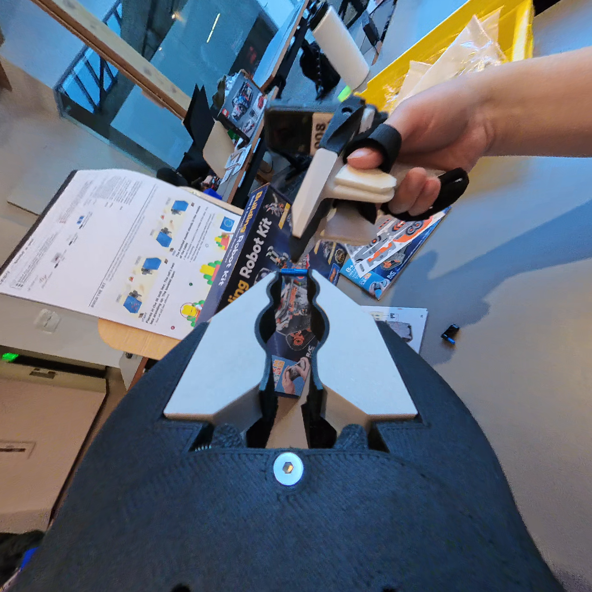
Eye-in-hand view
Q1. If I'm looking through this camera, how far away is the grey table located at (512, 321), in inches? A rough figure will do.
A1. 11 inches

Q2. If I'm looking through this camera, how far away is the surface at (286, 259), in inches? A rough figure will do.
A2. 17 inches

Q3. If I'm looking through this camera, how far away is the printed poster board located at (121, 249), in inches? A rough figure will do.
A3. 17 inches

